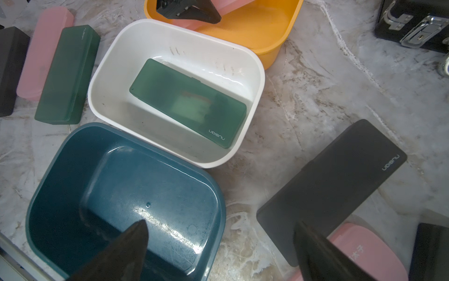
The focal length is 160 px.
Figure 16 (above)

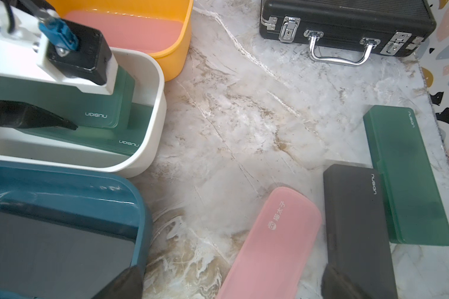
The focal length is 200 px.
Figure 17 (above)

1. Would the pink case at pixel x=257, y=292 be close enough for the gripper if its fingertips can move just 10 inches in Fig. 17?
yes
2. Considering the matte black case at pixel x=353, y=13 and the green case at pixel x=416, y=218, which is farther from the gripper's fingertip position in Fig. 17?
the matte black case
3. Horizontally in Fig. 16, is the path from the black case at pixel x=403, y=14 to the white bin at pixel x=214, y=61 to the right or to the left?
left
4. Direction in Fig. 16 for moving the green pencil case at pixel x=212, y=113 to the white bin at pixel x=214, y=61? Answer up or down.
up
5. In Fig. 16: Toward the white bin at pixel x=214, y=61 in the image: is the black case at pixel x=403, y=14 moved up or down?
down
